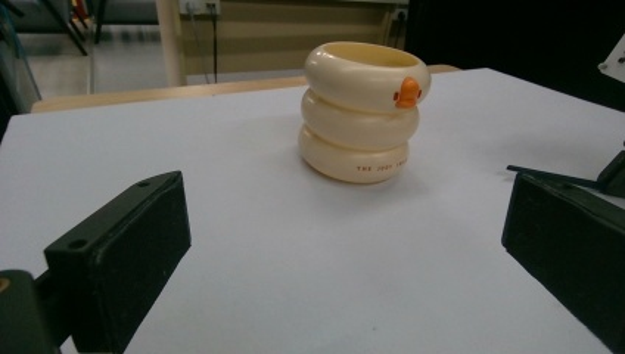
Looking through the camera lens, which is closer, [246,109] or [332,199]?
[332,199]

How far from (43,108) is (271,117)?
274 mm

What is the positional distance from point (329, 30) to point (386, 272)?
173.2 cm

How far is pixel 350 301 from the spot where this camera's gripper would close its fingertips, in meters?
0.093

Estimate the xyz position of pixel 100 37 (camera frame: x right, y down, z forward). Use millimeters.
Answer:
(-2154, -1418, 3243)

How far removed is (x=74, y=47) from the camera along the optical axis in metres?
2.879

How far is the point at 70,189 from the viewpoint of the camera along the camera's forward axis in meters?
0.237

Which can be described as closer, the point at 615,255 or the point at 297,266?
the point at 615,255

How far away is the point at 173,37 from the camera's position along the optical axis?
151.8 cm

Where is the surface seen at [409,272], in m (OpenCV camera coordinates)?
(0.062, 0.061, 0.201)

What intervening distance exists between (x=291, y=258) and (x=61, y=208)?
16.4cm

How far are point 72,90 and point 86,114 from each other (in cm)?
223.5

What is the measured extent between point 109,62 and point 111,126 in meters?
2.865

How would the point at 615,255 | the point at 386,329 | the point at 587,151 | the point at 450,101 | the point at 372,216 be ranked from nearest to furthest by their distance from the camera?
the point at 615,255 → the point at 386,329 → the point at 372,216 → the point at 587,151 → the point at 450,101

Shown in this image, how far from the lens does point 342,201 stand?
0.254 metres

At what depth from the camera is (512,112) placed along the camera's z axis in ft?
1.528

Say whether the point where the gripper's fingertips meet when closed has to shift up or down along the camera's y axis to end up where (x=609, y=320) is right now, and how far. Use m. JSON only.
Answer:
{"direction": "down", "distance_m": 0.022}

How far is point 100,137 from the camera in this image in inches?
11.89

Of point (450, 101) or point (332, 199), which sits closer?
point (332, 199)

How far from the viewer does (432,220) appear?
245 mm

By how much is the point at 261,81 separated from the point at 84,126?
0.925 ft

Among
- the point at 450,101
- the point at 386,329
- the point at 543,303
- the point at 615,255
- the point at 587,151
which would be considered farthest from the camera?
the point at 450,101

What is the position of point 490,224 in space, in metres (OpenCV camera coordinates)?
(0.140, 0.038, 0.249)

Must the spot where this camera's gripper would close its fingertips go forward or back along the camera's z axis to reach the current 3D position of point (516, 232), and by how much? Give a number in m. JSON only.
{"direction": "back", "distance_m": 0.024}

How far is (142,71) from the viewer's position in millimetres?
2516

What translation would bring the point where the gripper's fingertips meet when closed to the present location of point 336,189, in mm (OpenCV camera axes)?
(11, 5, 153)

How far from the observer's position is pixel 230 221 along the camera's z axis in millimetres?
222
